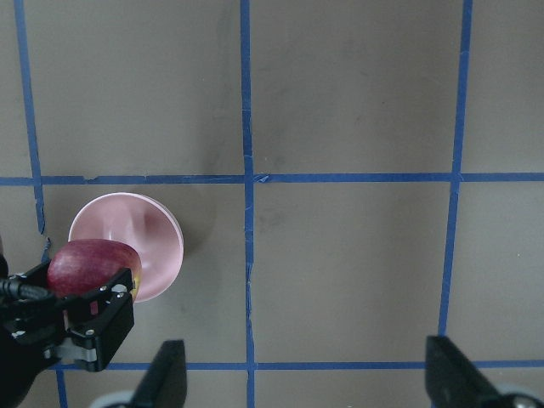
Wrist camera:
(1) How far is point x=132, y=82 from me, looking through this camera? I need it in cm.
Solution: Somewhere near 42.6 centimeters.
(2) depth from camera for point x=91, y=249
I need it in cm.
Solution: Somewhere near 36.1 centimeters.
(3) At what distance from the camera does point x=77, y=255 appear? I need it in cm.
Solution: 35.0 centimeters or so.
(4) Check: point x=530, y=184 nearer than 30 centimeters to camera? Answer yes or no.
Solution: no
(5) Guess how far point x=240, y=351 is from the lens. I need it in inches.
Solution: Close to 19.3 inches.
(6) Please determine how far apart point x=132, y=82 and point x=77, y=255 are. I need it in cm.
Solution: Straight line: 19.5 centimeters.
